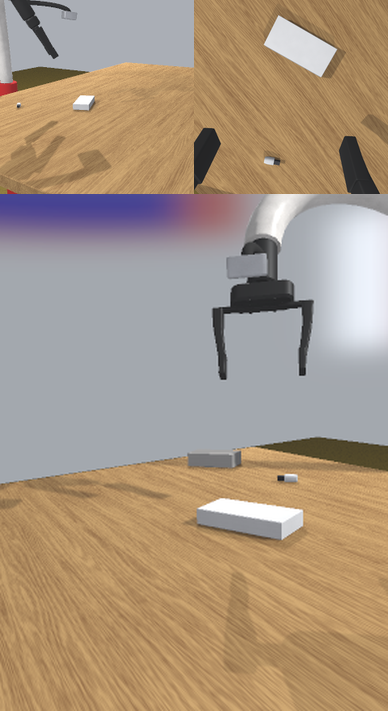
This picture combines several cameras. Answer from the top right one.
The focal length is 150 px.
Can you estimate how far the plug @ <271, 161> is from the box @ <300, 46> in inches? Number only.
8.8

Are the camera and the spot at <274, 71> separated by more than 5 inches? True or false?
true

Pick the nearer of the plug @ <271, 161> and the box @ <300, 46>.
box

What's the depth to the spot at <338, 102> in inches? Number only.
11.4

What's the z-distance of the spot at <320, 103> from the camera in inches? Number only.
11.5

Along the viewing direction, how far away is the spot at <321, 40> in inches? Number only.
10.1

